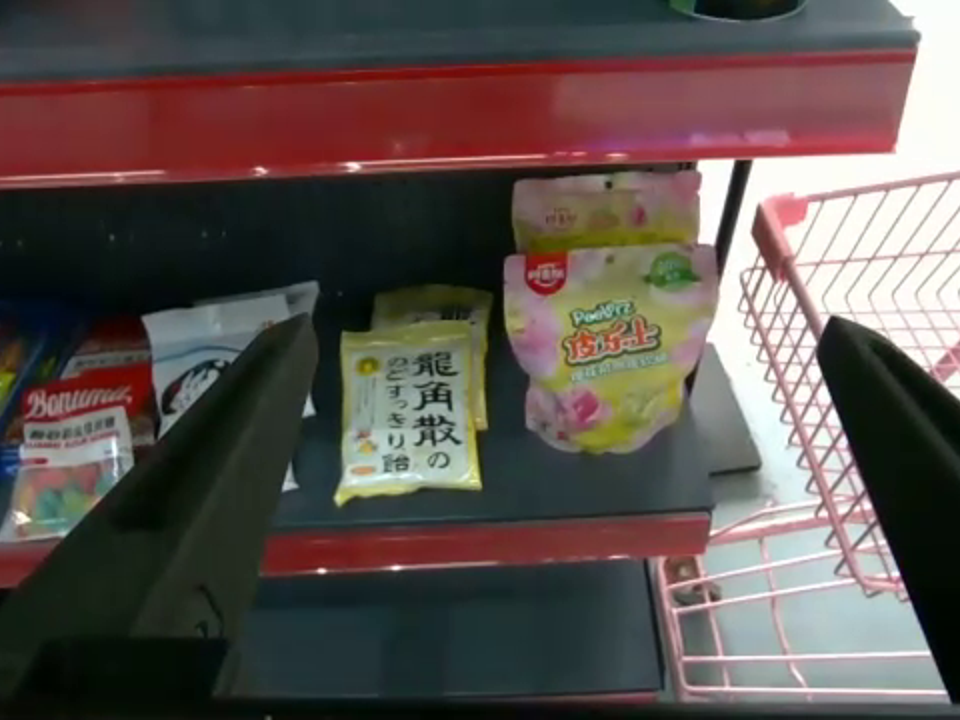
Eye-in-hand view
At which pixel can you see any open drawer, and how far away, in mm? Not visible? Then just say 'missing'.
missing

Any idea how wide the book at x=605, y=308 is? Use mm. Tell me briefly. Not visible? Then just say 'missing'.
missing

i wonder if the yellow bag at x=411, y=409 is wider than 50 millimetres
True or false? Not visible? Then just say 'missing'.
True.

